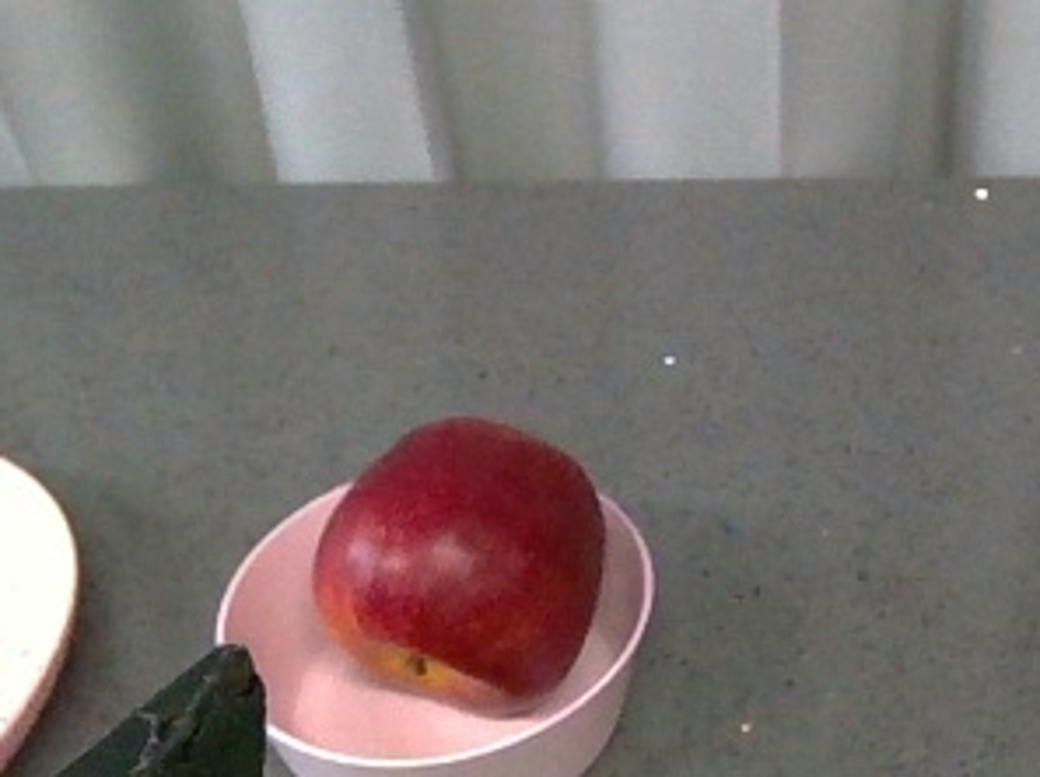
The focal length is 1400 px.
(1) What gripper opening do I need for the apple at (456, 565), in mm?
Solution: approximately 77 mm
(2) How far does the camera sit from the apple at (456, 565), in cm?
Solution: approximately 36.6 cm
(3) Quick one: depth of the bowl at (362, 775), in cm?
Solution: approximately 34.8 cm
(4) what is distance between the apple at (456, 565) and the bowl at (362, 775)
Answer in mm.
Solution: approximately 57 mm
